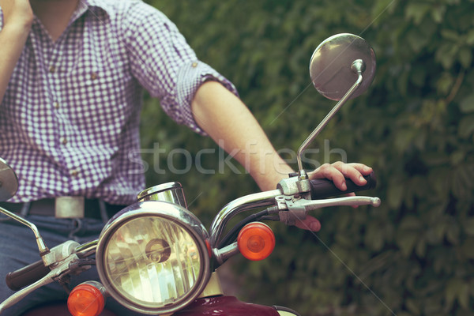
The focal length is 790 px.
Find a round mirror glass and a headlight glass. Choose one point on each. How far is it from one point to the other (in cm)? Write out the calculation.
Round mirror glass: at (340, 65), depth ~ 131.7 cm
Headlight glass: at (152, 261), depth ~ 119.2 cm
Difference in the image plane ~ 43.0 cm
Depth difference = 131.7 - 119.2 = 12.5 cm
Straight-line distance = sqrt(difference in the image plane**2 + depth difference**2) = sqrt(43.0**2 + 12.5**2) = 44.8 cm
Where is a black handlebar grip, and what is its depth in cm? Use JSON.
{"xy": [332, 190], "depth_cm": 130.2}
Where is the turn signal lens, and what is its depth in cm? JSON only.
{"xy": [256, 241], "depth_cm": 123.0}
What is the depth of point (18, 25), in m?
1.63
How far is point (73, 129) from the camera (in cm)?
177.8
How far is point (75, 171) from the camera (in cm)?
171.4
